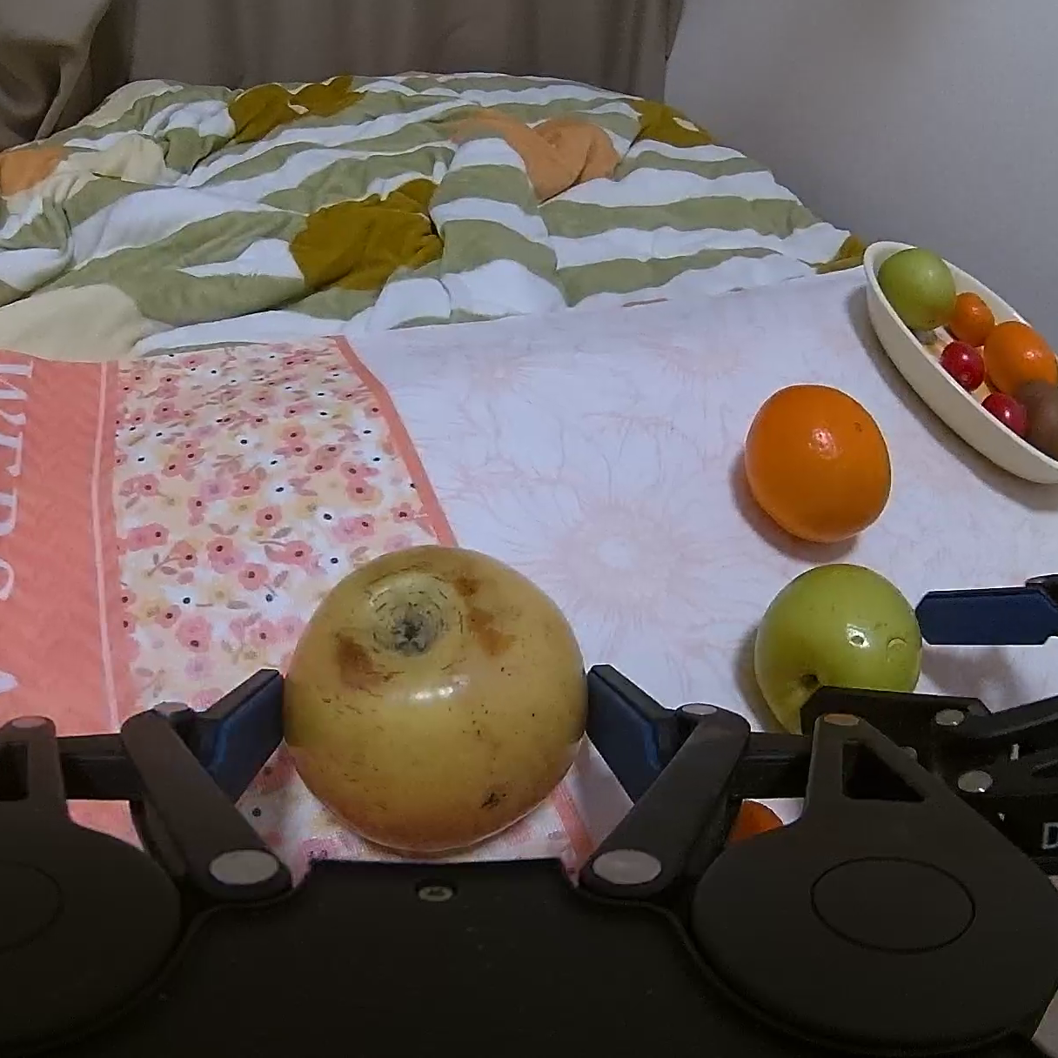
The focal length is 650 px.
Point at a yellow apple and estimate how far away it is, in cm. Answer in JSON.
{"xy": [436, 702], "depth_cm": 11.6}
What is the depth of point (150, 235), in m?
0.603
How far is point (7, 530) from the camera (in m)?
0.197
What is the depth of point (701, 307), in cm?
31.2
